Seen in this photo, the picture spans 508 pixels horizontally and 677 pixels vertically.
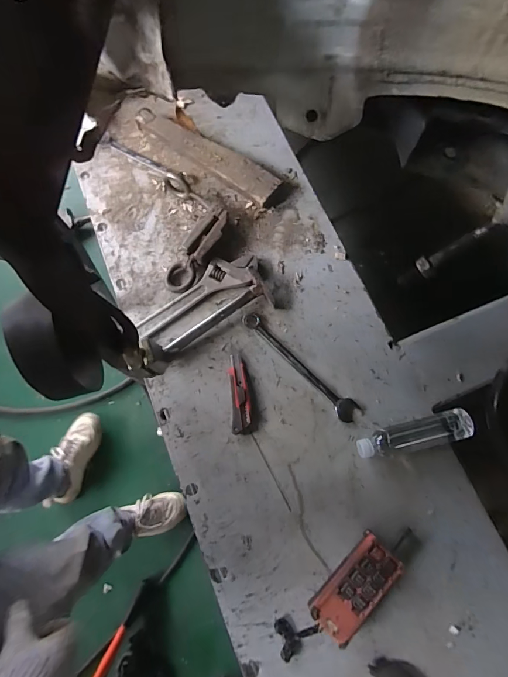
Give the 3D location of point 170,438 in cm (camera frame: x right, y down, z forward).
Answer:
(-16.1, 19.3, 69.0)

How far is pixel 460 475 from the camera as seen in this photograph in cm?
67.4

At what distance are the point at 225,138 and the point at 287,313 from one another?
49.2 centimetres

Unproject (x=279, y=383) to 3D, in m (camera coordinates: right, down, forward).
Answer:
(0.051, 0.090, 0.722)

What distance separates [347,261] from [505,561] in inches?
25.21

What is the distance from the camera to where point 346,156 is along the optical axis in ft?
4.40

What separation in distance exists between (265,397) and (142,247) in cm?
42.7

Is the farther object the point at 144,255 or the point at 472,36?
the point at 144,255

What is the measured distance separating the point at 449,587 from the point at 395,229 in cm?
116.0

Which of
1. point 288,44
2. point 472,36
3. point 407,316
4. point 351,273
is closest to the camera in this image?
point 472,36

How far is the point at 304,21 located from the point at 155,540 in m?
1.33

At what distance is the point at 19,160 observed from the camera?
0.958ft

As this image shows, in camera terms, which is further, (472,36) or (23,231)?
(472,36)

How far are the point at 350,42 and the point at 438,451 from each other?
0.66m

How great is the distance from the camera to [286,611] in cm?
61.3

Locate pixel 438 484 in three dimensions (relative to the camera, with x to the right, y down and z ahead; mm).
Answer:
(344, 273, 669)

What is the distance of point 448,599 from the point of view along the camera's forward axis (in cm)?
63.3

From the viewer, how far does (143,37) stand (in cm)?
42.6

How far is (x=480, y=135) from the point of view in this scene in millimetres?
509

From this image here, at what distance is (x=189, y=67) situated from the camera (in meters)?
0.44

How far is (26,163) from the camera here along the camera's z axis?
0.964 ft

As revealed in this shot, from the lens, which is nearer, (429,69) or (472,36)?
(472,36)

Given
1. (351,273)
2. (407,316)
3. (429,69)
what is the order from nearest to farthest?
(429,69) < (351,273) < (407,316)
